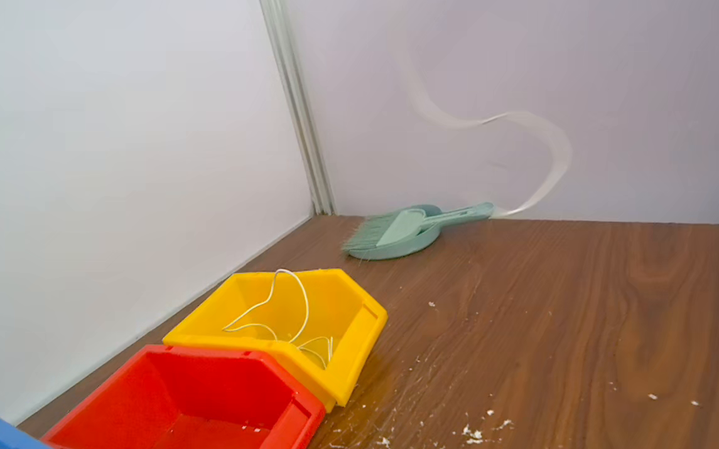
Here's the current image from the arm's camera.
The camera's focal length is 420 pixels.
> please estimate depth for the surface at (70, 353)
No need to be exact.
approx. 54 centimeters
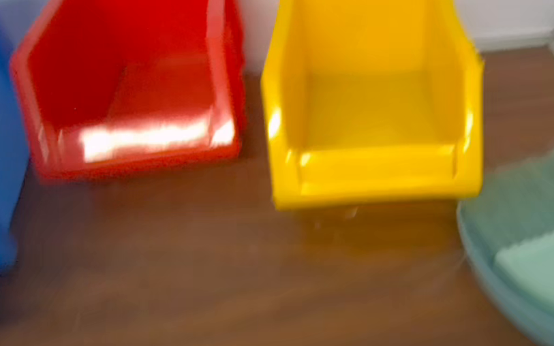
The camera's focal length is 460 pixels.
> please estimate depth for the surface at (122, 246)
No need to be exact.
approx. 30 centimeters
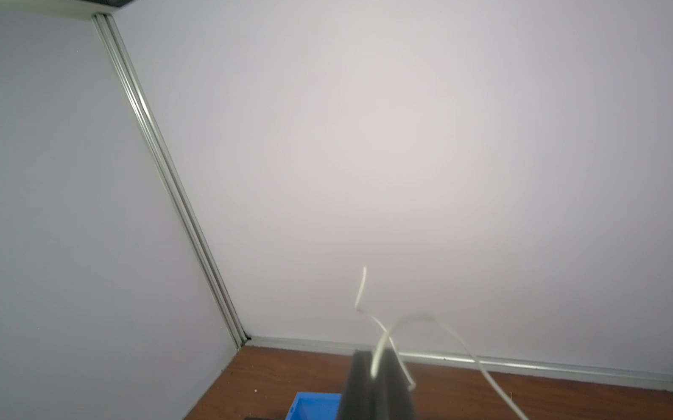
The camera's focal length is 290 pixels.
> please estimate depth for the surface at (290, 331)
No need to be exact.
approx. 91 centimeters
